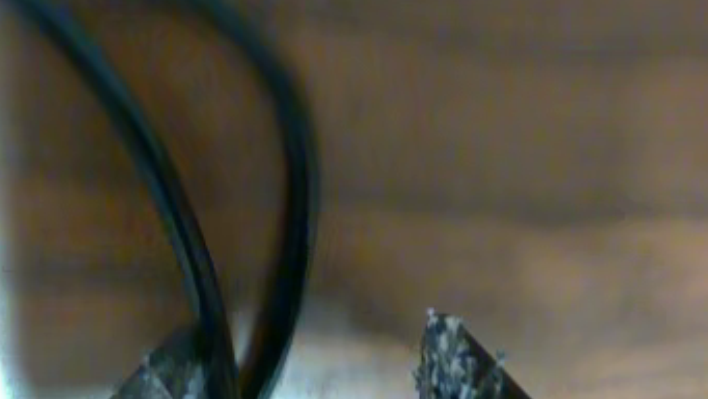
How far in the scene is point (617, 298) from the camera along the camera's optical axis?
12.1 cm

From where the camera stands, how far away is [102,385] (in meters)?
0.099

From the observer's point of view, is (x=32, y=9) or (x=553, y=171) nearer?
(x=32, y=9)

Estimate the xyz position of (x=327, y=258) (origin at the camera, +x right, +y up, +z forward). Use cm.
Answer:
(-0.4, -0.9, 10.5)

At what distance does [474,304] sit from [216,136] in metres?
0.050

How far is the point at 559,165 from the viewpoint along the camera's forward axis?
0.369 feet

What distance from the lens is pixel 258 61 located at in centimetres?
9.5

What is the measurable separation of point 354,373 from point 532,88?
0.175 ft

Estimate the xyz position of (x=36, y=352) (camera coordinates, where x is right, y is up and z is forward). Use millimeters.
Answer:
(-46, -22, 96)

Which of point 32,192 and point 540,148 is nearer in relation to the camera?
point 32,192

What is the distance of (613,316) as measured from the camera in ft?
0.399

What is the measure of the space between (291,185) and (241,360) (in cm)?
2.8

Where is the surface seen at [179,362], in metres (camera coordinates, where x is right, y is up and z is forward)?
(-0.022, -0.020, 0.083)

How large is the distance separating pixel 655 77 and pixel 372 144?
49 millimetres

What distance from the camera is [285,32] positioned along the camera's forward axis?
9.6 centimetres

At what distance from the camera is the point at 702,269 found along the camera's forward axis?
125 millimetres

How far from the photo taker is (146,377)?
7.9cm

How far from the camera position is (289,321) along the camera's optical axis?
0.105m

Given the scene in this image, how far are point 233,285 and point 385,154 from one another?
3.0 centimetres

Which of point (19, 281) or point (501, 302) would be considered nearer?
point (19, 281)
